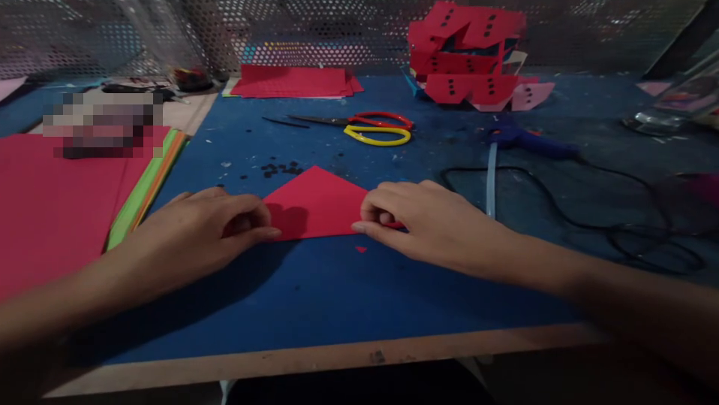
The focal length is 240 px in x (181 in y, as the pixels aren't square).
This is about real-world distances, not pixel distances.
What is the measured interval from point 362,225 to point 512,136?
275 mm

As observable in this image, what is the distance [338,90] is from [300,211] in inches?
13.64

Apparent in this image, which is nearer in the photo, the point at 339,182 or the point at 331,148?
the point at 339,182

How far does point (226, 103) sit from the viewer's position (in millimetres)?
383

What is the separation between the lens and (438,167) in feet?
1.014

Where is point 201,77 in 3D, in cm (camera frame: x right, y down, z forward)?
(-29.4, -30.5, 38.6)

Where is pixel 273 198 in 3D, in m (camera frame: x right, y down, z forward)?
(-0.098, -0.007, 0.261)

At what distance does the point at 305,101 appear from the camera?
1.314ft

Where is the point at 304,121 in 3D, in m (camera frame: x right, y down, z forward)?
(-0.089, -0.171, 0.355)

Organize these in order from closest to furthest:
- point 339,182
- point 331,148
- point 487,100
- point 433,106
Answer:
point 339,182, point 331,148, point 487,100, point 433,106

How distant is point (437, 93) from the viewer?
37.5 cm

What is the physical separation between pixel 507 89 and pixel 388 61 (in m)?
0.315

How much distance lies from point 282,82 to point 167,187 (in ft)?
1.132

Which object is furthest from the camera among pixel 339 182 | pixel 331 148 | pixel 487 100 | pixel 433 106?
pixel 433 106

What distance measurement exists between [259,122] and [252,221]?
237mm

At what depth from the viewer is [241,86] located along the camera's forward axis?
41.5 centimetres

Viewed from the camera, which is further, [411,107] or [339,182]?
[411,107]

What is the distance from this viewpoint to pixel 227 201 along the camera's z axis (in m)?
0.183

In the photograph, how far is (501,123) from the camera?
35.1 cm

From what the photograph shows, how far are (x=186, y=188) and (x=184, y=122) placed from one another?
0.192m

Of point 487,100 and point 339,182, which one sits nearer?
point 339,182

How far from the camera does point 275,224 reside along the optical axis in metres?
0.239

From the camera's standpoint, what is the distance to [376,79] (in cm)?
47.3
